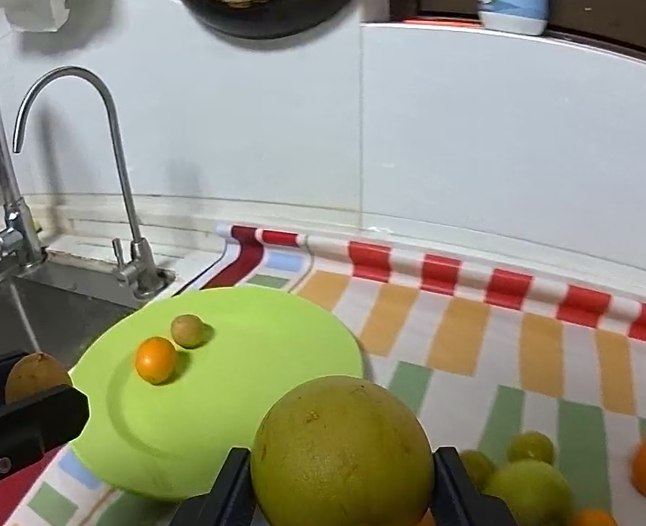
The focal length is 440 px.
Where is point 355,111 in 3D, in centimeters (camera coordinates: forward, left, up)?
(39.8, -2.9, 14.3)

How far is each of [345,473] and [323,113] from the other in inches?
14.75

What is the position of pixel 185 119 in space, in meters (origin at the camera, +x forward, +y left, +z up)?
(0.475, 0.157, 0.168)

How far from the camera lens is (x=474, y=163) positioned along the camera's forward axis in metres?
0.374

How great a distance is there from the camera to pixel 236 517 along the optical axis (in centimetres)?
8.8

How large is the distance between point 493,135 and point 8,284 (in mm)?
651

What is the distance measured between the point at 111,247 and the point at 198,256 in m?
0.155

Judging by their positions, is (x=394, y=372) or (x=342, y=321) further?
(x=342, y=321)

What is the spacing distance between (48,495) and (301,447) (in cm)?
23.7

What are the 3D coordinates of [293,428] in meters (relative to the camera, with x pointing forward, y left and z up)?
(0.099, 0.007, -0.038)

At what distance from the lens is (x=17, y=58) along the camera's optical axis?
53.8 centimetres

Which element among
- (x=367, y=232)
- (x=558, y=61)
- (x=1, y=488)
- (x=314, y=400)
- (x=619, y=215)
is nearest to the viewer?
(x=314, y=400)

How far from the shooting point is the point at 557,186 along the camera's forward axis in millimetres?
349

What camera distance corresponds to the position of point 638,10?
0.960 feet

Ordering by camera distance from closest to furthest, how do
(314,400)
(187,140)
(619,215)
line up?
1. (314,400)
2. (619,215)
3. (187,140)

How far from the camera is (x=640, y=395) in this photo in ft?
0.908

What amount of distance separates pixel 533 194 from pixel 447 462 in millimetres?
326

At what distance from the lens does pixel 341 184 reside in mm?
438

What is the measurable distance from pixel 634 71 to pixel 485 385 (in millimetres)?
289

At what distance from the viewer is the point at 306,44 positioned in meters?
0.385

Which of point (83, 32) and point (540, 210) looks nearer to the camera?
point (540, 210)

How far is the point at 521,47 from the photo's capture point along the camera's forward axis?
1.018ft

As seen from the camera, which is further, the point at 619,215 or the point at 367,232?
the point at 367,232
